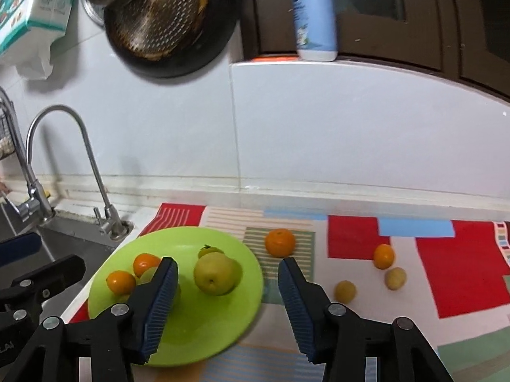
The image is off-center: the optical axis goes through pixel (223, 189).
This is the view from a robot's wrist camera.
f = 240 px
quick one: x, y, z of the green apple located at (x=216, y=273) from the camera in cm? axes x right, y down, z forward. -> (-1.2, 8.4, 25.6)
